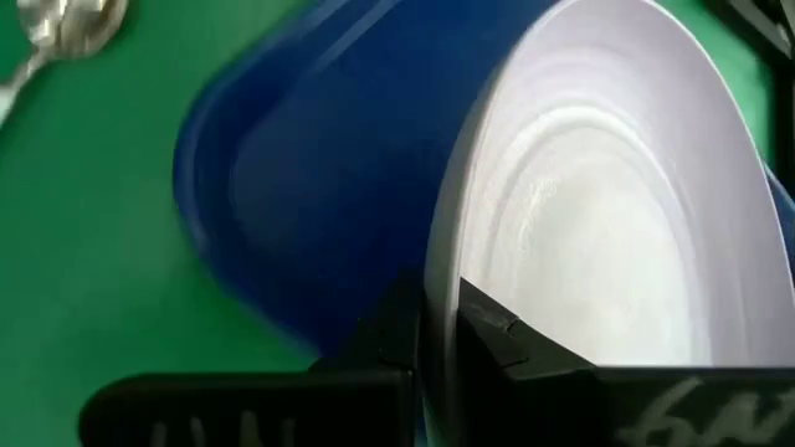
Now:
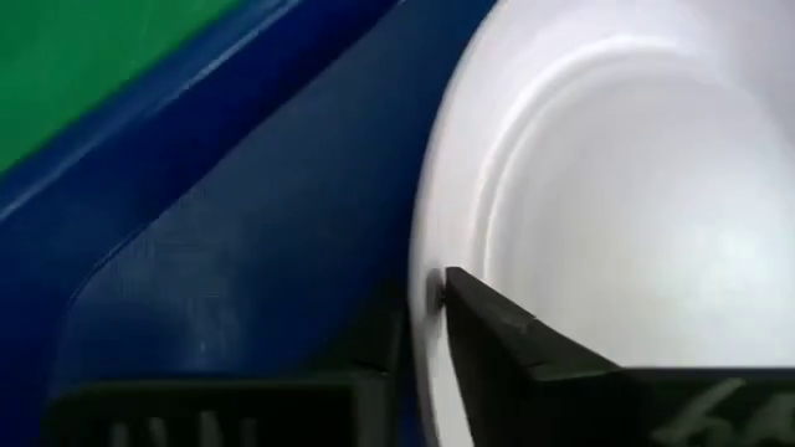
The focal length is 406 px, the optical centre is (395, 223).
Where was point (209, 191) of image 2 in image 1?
[297, 89]
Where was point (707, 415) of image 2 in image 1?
on the gripper
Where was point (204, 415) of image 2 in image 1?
on the gripper
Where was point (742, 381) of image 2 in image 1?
on the gripper
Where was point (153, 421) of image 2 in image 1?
on the gripper
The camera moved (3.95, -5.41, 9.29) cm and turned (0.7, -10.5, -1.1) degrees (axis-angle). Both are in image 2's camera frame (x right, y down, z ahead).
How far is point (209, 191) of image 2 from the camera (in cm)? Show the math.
In image 1: (297, 89)
Lens distortion: small
Corrected for the turn = (297, 89) rotated by (-0.7, 10.5, 1.1) degrees = (376, 97)
Parallax in x = 376 - 209 = 167 px
Pixels from centre = 376 - 395 = -19 px
Depth = (focal length · move right - pixels from centre · move ahead) / parallax = (406 · 3.95 - (-19) · 9.29) / 167 = (1603.7 - (-176.51)) / 167 = 1780.21 / 167 = 10.7 cm
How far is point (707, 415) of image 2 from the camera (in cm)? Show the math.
In image 1: it moves with the camera, so can't triangulate
Depth ≈ 3.6 cm
